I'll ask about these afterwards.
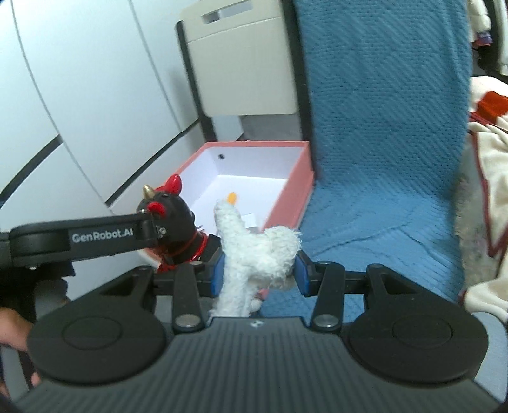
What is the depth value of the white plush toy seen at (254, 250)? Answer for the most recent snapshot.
0.136 meters
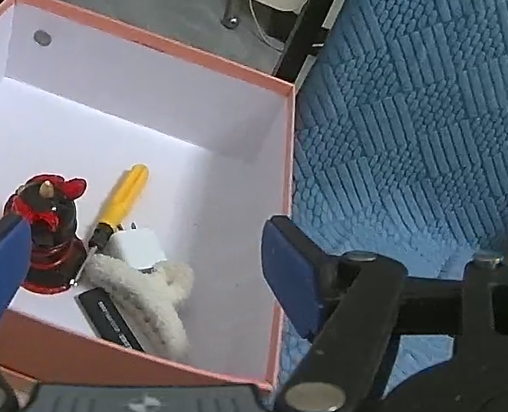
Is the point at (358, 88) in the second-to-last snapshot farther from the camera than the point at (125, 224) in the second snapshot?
no
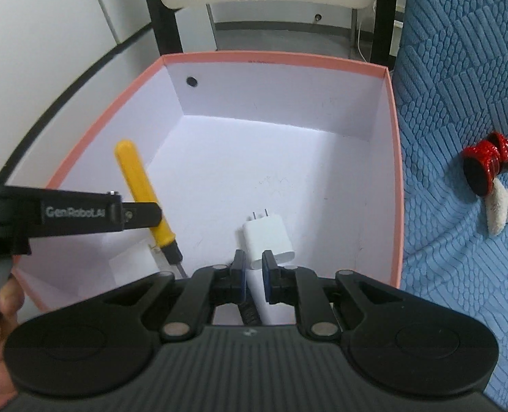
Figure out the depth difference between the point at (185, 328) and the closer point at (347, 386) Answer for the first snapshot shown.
0.020 meters
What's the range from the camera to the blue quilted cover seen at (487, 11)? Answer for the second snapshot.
0.542 meters
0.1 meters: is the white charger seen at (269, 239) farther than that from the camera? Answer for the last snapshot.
yes
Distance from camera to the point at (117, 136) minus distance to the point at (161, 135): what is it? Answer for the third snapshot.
-0.085 meters
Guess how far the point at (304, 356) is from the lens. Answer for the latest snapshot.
0.048 meters
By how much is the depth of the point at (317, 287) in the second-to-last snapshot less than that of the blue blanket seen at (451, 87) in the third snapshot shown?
0.102 meters
